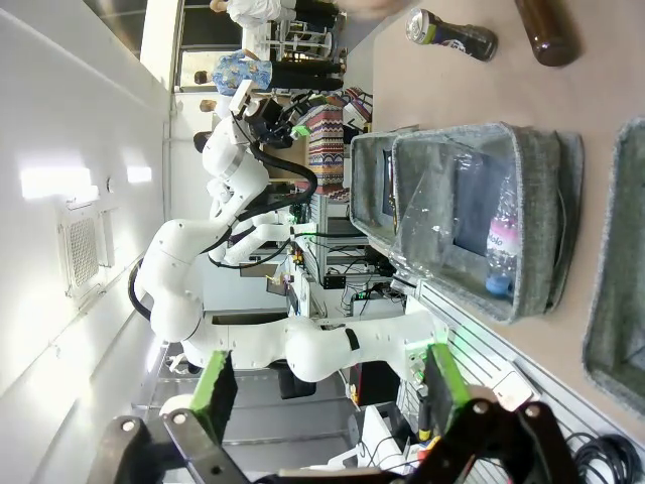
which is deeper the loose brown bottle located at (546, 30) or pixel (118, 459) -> the loose brown bottle located at (546, 30)
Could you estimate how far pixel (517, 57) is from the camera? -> 40 centimetres
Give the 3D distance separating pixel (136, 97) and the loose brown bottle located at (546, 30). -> 456 centimetres
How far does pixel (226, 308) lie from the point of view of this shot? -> 630 centimetres
